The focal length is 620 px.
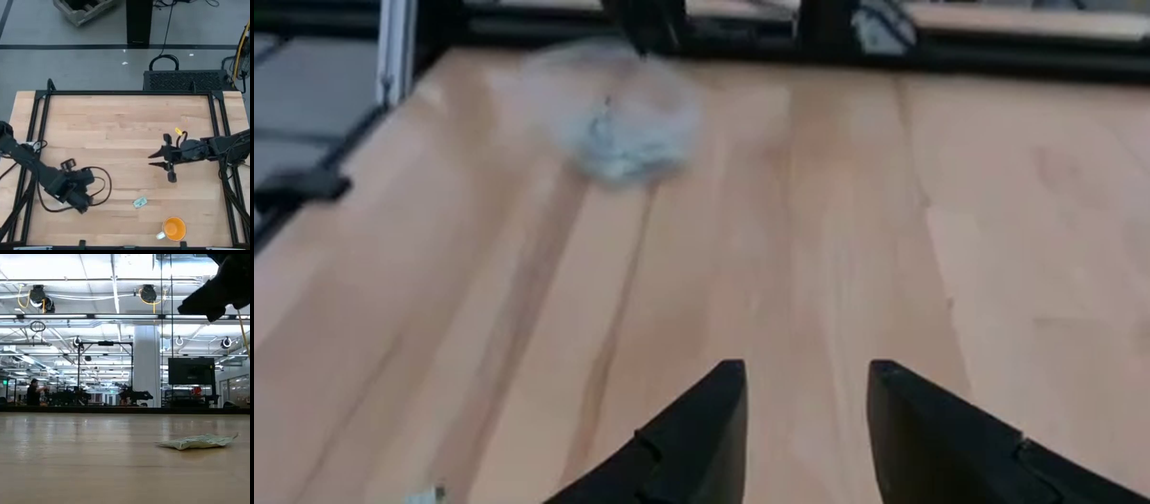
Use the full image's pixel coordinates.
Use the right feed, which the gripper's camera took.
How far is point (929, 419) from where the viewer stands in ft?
0.26

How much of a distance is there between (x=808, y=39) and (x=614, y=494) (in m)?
0.57

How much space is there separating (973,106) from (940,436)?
1.731 feet

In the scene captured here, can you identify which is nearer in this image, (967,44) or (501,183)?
(501,183)

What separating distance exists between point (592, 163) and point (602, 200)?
3.8cm

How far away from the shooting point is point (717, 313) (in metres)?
0.35

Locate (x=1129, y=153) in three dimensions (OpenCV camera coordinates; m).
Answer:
(0.343, -0.079, 0.474)

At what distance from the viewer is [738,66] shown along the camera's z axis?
589 millimetres

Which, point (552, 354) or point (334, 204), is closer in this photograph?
point (552, 354)

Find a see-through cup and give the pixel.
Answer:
(618, 113)

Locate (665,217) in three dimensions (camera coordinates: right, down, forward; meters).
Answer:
(-0.024, -0.022, 0.418)

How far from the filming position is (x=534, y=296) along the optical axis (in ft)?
1.20

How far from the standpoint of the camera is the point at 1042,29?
0.62m

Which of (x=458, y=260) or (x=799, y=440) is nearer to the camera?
(x=799, y=440)

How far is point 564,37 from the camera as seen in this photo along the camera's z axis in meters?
0.59

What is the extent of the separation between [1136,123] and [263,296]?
0.65m

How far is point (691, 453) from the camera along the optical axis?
6.9cm

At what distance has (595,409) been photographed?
12.03 inches
